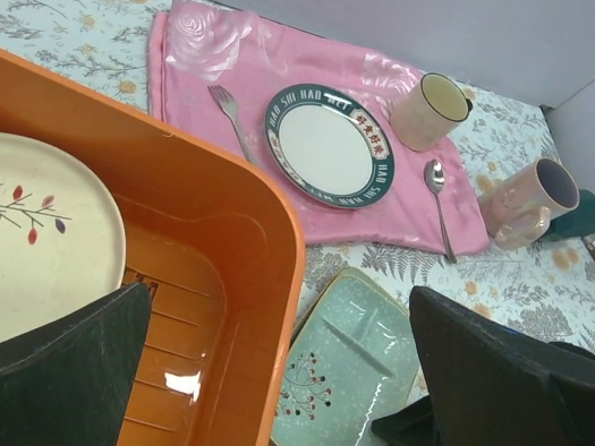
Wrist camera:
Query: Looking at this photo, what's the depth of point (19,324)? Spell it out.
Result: twenty-nine centimetres
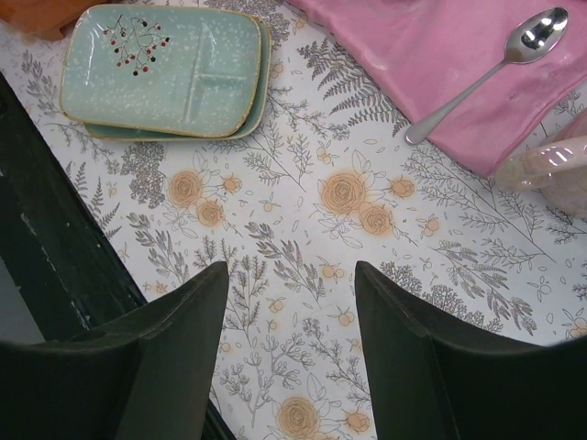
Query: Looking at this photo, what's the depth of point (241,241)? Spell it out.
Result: thirty-seven centimetres
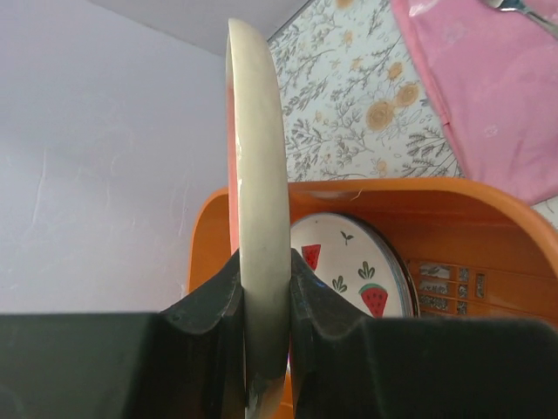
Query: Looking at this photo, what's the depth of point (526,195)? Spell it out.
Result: thirty centimetres
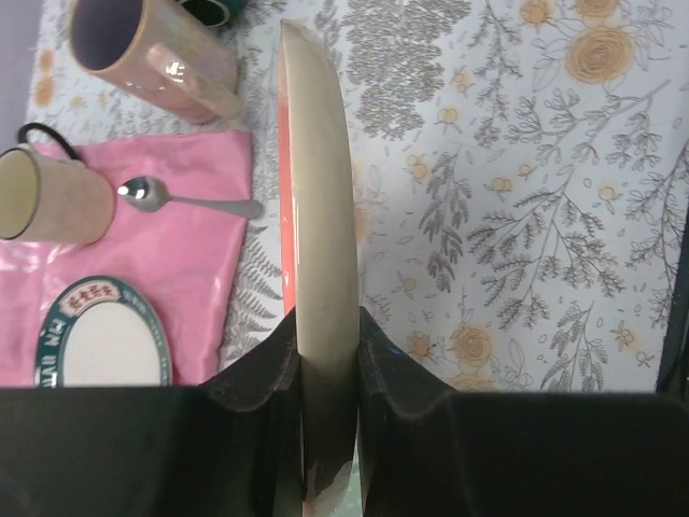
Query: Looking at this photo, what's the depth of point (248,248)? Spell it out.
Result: thirty-nine centimetres
